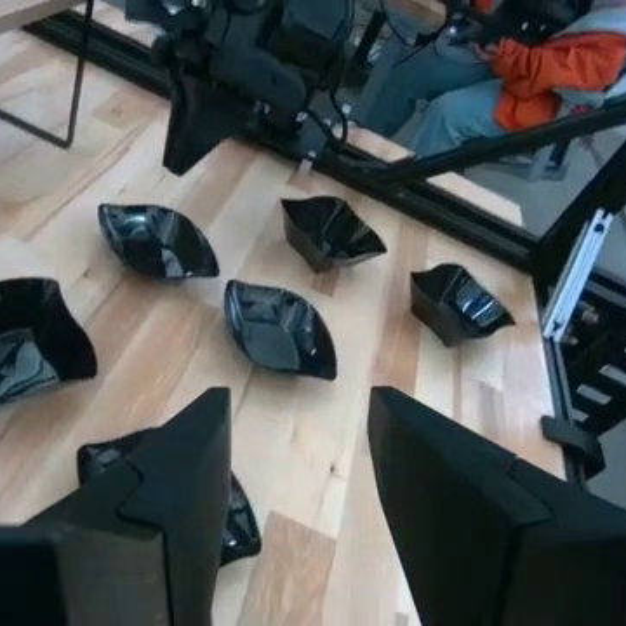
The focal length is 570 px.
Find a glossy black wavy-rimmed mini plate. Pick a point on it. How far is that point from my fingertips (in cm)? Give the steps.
Where the fingertips would meet: at (304, 417), depth ≈ 11.0 cm
Glossy black wavy-rimmed mini plate: at (157, 242), depth ≈ 45.3 cm
Ahead = object depth - fingertip depth = 45.3 - 11.0 = 34.3 cm
Right of the fingertips ≈ -8.6 cm
Down from the fingertips ≈ -8.0 cm
Straight-line distance = √(ahead² + right² + down²) = √(34.3² + (-8.6)² + (-8.0)²) = 36.3 cm
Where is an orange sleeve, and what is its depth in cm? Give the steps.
Location: (579, 61)
Edges: (493, 69), (623, 62)
Apparent size = √((623 - 493)² + (69 - 62)²) = 130 px
Actual size ≈ 42.6 cm
Depth = focal length · actual size / apparent size = 570 · 42.6 / 130 = 186.8 cm
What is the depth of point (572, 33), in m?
1.787
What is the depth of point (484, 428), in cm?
47.2
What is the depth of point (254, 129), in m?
0.665
